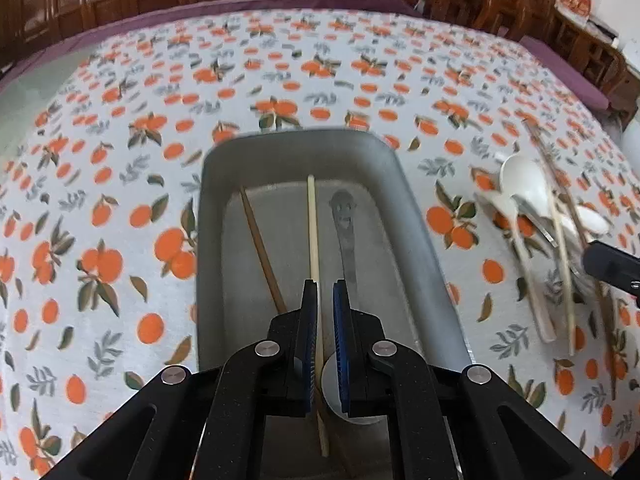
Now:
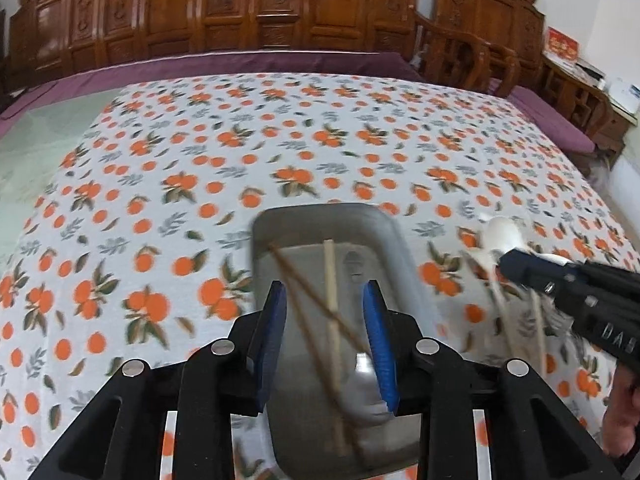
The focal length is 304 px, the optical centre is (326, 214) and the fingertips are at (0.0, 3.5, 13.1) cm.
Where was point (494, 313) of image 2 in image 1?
[516, 272]
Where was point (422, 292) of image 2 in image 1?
[429, 243]
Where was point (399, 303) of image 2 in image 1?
[399, 255]
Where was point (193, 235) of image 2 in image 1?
[155, 180]
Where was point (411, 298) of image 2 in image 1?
[415, 249]
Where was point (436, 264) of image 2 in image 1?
[446, 209]
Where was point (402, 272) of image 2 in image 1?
[404, 217]
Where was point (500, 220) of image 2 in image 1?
[520, 162]
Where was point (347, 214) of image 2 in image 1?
[334, 143]
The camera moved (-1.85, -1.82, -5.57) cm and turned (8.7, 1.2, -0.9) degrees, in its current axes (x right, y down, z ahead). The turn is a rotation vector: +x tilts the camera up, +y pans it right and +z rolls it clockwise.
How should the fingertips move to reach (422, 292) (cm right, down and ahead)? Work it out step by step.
Same point in image 1: (429, 243)
Lens distortion: small
Corrected for the turn = (429, 243) rotated by (-8.7, -1.2, 0.9) degrees = (424, 292)
Parallax in x = 424 − 422 = 2 px, too small to triangulate
Depth by eye ≈ 21.8 cm
Right of the camera ≈ 7.3 cm
Down from the camera ≈ 6.0 cm
Offset = (right, down, depth) − fingertips = (7.3, 6.0, 21.8) − (0.0, 3.5, 13.1) = (7.3, 2.5, 8.7) cm
If I closed now, would that point be between the fingertips? no
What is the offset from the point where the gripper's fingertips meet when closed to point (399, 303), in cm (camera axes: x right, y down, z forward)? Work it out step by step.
Same point in image 1: (399, 255)
Lens distortion: small
Corrected for the turn = (399, 255) rotated by (-8.7, -1.2, 0.9) degrees = (394, 304)
Parallax in x = 394 − 399 = -5 px, too small to triangulate
Depth by eye ≈ 25.0 cm
Right of the camera ≈ 6.4 cm
Down from the camera ≈ 7.7 cm
Offset = (right, down, depth) − fingertips = (6.4, 7.7, 25.0) − (0.0, 3.5, 13.1) = (6.4, 4.2, 11.9) cm
If I closed now, would that point be between the fingertips? no
